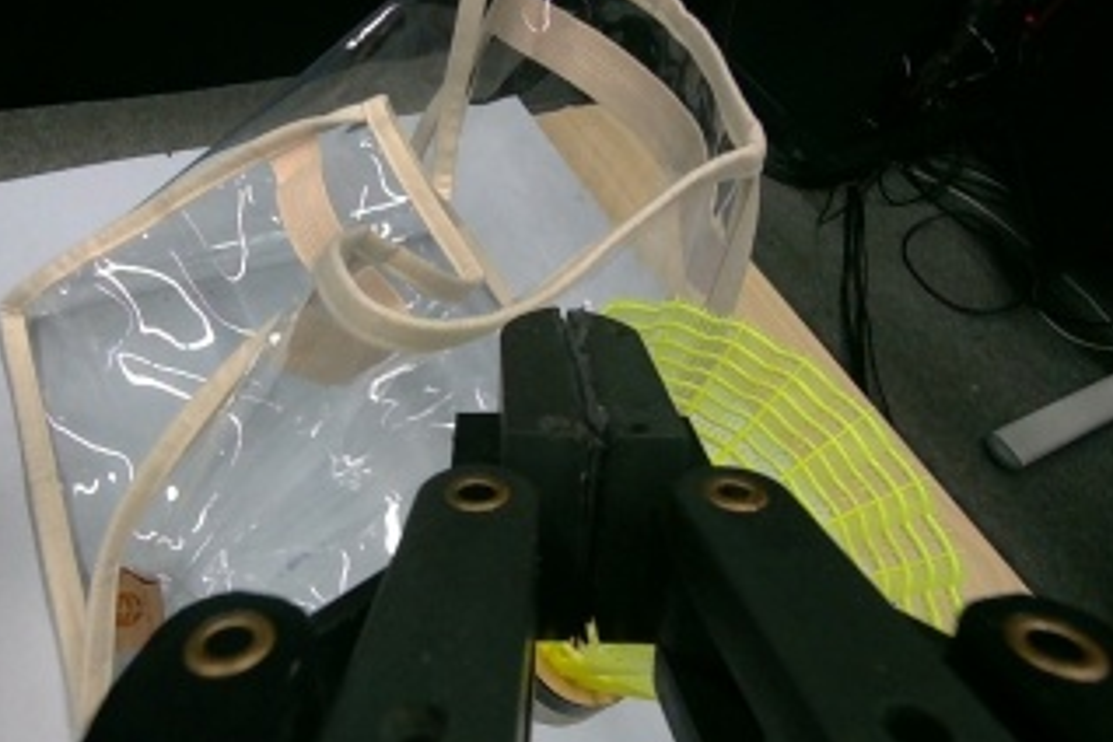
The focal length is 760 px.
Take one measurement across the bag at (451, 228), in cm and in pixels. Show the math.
Real span ~ 33.1 cm
Edges: (37, 537), (708, 38)
Span in the image = sqrt((708 - 37)**2 + (537 - 38)**2) = 836 px
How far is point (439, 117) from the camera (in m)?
0.37
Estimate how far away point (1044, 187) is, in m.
1.54
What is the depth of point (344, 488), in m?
0.35
